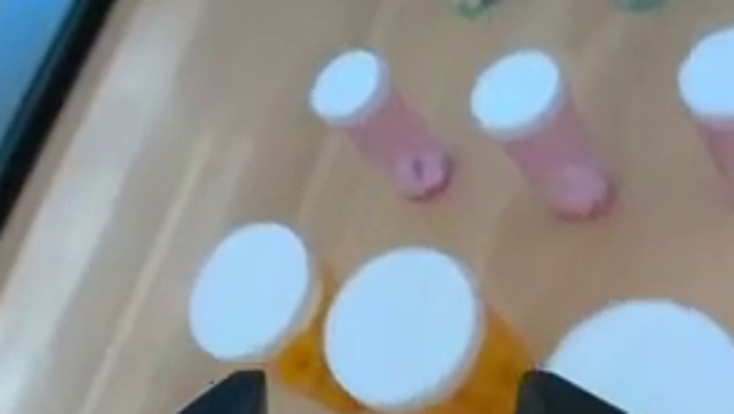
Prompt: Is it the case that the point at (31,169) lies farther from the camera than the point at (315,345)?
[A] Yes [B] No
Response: A

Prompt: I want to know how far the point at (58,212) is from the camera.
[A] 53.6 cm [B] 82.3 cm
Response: A

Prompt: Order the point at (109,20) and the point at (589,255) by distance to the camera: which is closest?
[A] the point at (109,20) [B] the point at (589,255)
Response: B

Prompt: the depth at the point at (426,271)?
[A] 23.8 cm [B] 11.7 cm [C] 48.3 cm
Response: A

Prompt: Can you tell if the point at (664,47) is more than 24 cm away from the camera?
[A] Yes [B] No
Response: A

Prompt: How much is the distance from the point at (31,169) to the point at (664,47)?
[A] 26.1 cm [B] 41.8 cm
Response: B

